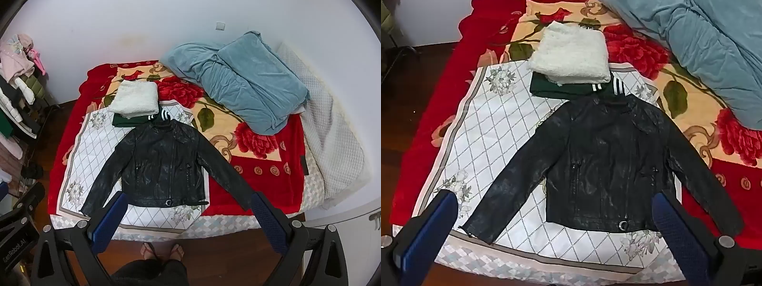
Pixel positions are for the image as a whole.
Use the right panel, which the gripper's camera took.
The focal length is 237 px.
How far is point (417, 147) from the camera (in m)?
0.827
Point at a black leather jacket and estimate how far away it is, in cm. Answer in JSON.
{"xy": [601, 161], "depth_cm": 80.8}
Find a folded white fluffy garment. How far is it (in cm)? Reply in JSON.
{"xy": [571, 54], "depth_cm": 89.9}
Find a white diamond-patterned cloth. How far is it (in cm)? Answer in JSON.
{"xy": [505, 129], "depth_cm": 89.8}
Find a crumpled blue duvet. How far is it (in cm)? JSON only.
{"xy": [729, 40], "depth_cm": 87.8}
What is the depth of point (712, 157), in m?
0.809
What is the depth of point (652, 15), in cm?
103.9
